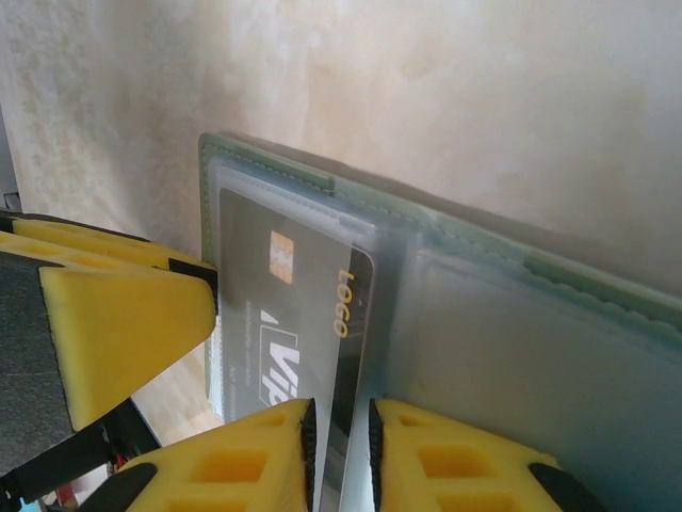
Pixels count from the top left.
Which has the larger distance to the camera, the surface at (x=255, y=106) or the surface at (x=509, y=25)? Answer: the surface at (x=255, y=106)
Give me the range from the camera to the surface at (x=354, y=411). Give it in meters. Answer: 0.099 m
So how far is the surface at (x=607, y=492) from the surface at (x=255, y=106)? Give it in meters. Answer: 0.109 m
What depth does the camera see the surface at (x=211, y=248) at? Give it in meters. Answer: 0.137 m
